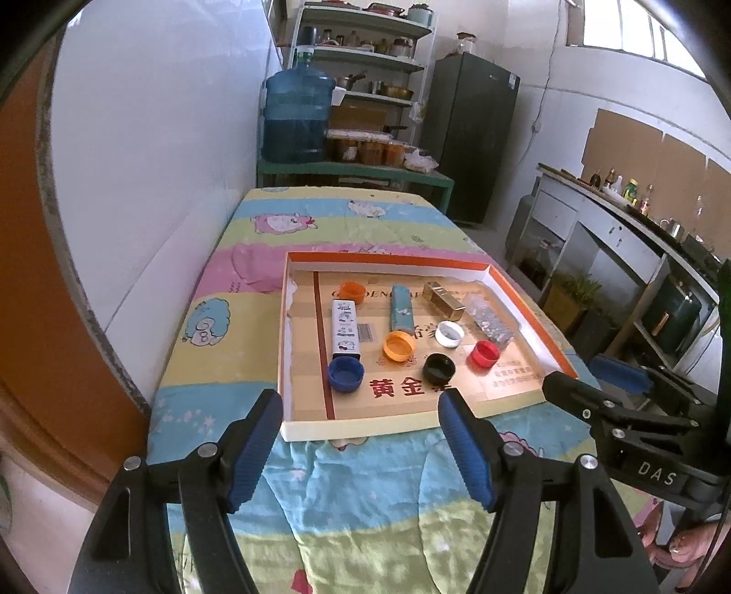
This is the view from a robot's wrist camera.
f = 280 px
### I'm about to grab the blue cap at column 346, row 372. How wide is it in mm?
~31 millimeters.

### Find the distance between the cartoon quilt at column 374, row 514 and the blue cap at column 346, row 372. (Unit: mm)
~120 millimeters.

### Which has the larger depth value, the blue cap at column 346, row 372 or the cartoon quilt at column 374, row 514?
The blue cap.

